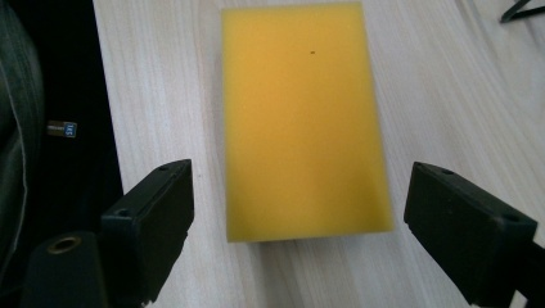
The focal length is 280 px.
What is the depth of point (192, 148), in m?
0.16
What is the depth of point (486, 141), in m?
0.16
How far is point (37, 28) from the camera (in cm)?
27.0
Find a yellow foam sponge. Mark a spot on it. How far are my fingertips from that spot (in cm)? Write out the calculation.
Where the fingertips would meet: pixel (294, 170), depth: about 11.2 cm
Yellow foam sponge: pixel (307, 182), depth: about 12.0 cm
Forward = object depth - fingertip depth = 12.0 - 11.2 = 0.8 cm
Right of the fingertips: about 0.7 cm
Down from the fingertips: about 0.6 cm
Distance = sqrt(forward^2 + right^2 + down^2) = sqrt(0.8^2 + 0.7^2 + 0.6^2) = 1.2 cm
